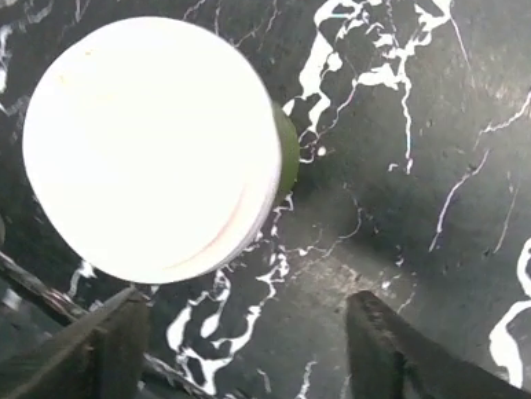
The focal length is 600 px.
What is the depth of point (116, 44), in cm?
19.2
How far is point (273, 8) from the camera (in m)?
0.295
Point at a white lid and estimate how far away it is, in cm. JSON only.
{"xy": [149, 138], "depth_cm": 19.4}
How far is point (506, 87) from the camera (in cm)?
27.2
